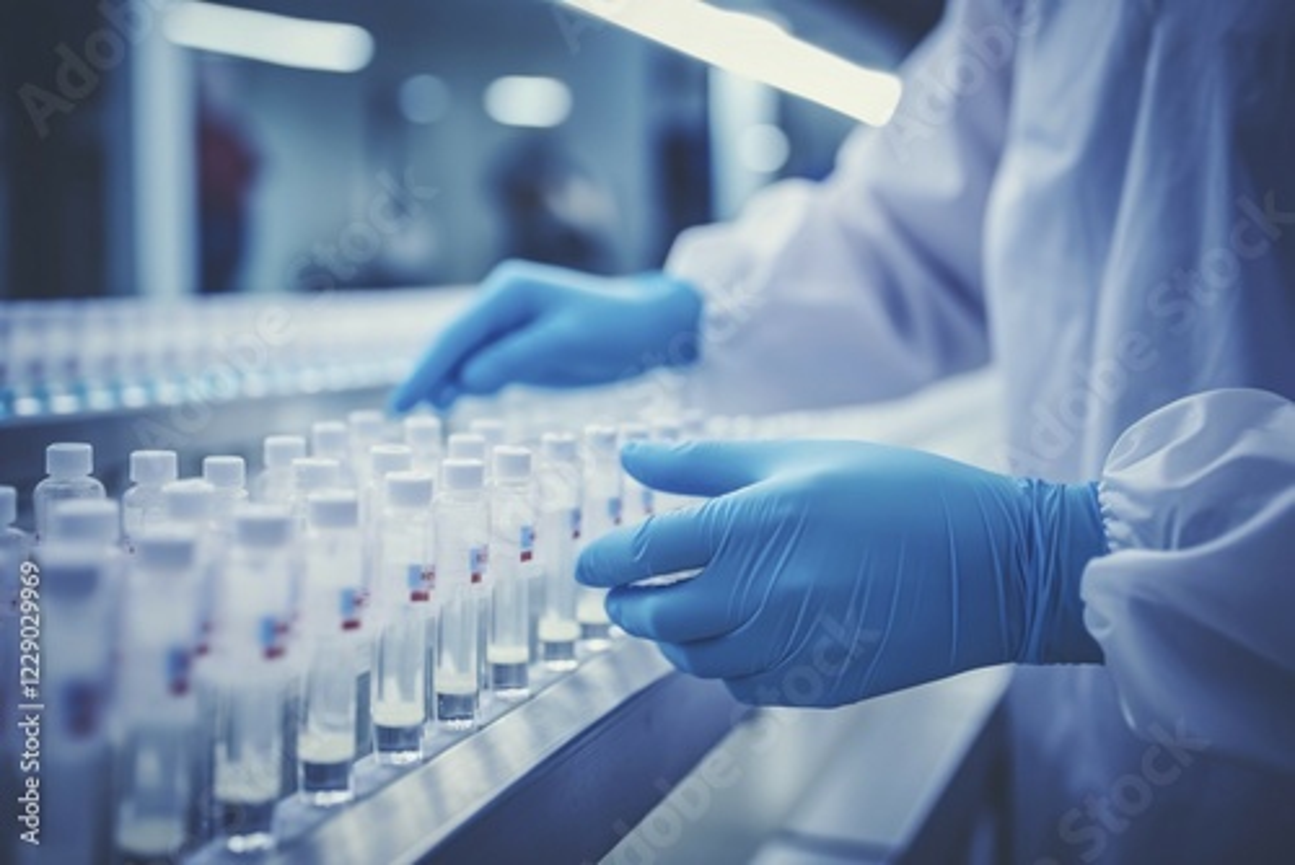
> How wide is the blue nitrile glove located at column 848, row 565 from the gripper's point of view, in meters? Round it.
Just about 0.09m.
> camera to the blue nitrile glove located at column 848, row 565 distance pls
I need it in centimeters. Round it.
Approximately 60cm.
